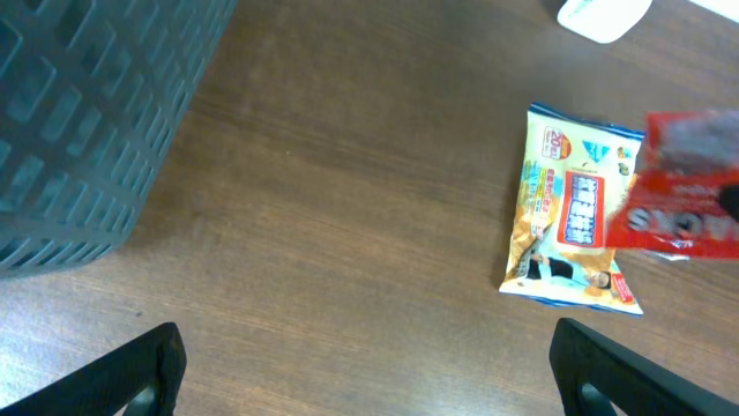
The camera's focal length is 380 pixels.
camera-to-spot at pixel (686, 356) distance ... 0.430 m
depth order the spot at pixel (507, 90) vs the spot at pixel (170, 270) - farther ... the spot at pixel (507, 90)
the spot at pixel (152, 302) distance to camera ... 0.330 m
